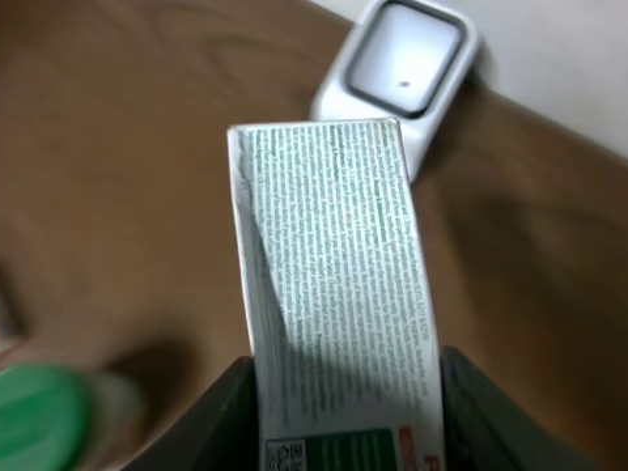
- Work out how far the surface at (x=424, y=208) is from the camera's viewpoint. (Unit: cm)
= 34.1
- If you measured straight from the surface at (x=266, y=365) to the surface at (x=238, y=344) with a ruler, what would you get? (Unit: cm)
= 24.3
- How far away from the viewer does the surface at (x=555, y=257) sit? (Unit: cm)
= 31.8
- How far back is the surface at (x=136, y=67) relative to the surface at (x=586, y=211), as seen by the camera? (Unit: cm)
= 8.9
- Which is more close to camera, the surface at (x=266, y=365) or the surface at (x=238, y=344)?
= surface at (x=266, y=365)
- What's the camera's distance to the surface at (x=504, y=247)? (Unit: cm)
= 32.4
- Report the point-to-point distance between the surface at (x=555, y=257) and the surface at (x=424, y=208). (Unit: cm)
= 10.7
